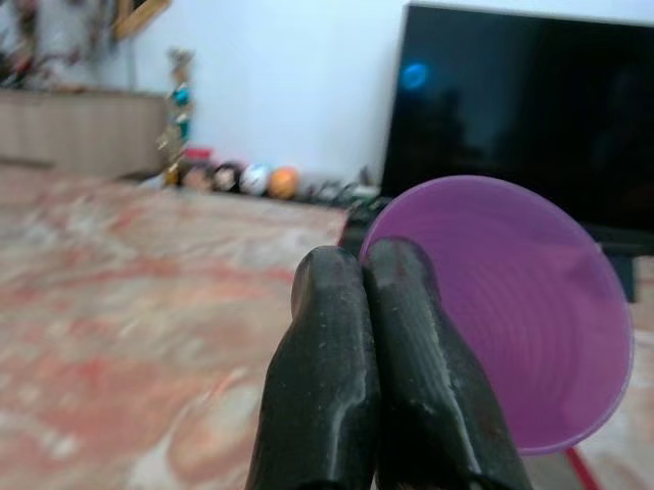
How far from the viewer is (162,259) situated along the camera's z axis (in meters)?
0.553

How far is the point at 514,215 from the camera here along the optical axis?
0.429ft

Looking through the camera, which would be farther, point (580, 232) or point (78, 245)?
point (78, 245)

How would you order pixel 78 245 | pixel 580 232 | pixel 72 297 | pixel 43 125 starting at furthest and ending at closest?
pixel 43 125, pixel 78 245, pixel 72 297, pixel 580 232

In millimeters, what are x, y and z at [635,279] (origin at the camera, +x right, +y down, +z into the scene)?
(419, 56, 566)

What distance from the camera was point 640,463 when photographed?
0.995 ft

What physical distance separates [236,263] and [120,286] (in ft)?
0.495

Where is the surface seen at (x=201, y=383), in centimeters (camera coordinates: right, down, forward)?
(-10.8, 12.0, 34.1)

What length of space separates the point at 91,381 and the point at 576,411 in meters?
0.342

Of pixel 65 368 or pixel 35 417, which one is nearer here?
pixel 35 417

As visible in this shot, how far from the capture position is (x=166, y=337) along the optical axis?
15.46 inches

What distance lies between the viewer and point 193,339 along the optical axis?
15.58 inches

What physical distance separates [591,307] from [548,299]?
0.013 metres

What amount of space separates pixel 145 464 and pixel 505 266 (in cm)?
25.9

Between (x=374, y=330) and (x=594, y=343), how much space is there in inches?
3.34

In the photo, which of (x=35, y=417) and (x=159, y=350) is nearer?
(x=35, y=417)

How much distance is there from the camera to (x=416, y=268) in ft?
0.281

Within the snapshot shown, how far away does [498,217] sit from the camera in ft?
0.438

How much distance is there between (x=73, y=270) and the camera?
498 millimetres

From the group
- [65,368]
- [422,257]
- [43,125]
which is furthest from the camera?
[43,125]

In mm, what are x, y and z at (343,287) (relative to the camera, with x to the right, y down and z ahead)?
(2, 9, 78)

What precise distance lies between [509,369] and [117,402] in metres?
0.292

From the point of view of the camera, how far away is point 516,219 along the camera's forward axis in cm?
13.1
